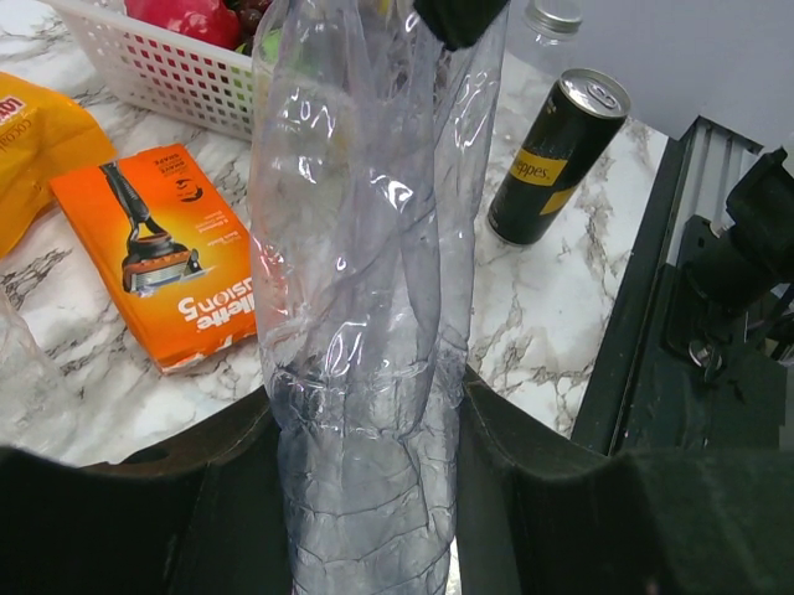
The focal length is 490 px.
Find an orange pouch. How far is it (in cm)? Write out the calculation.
Location: (164, 241)
Edges: (106, 282), (232, 213)
Size in pixels = sqrt((232 - 106)^2 + (282 - 213)^2) = 144 px
Physical size: about 9.9 cm
Depth = focal length * physical size / size in pixels = 490 * 9.9 / 144 = 33.7 cm
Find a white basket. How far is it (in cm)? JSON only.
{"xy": [180, 77], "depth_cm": 37.8}
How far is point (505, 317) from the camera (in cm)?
39.9
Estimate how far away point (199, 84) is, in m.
0.383
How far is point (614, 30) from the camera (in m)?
0.618
